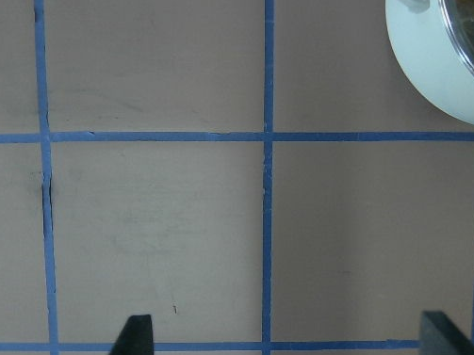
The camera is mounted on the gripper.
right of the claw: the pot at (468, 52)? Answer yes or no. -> yes
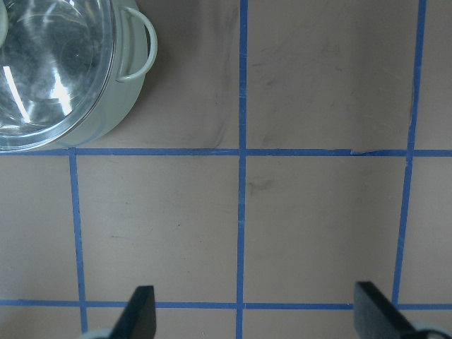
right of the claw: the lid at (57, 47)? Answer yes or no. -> no
